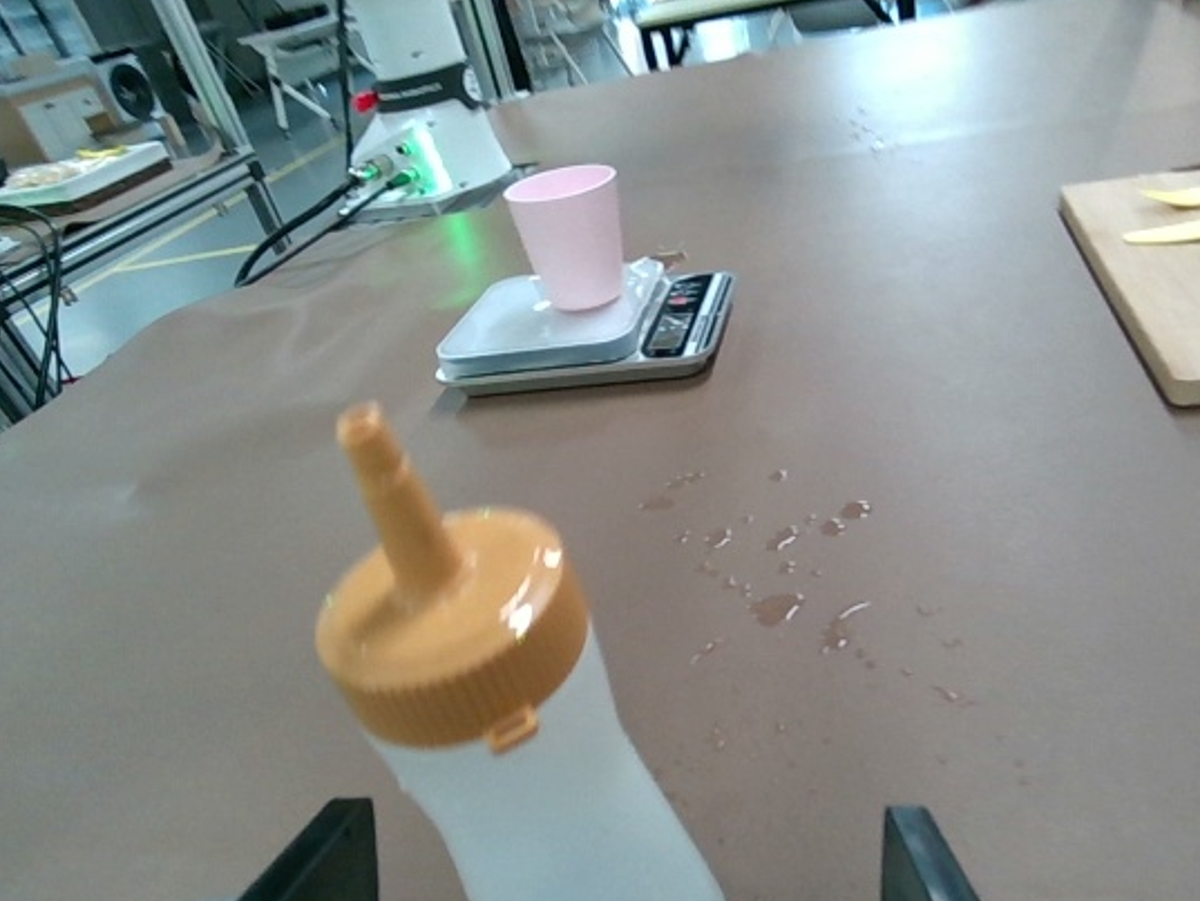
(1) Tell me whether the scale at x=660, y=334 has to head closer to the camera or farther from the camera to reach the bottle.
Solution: closer
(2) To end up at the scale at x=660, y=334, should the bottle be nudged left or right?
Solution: right
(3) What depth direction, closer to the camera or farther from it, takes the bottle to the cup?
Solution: farther
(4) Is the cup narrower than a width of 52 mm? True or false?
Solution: false
